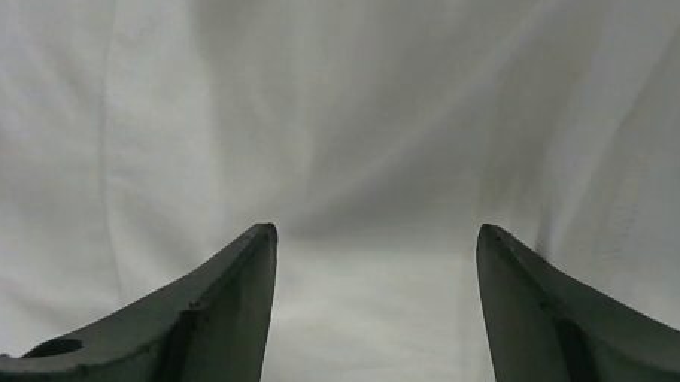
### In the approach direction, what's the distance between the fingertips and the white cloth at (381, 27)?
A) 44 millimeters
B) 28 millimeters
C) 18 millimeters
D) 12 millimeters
A

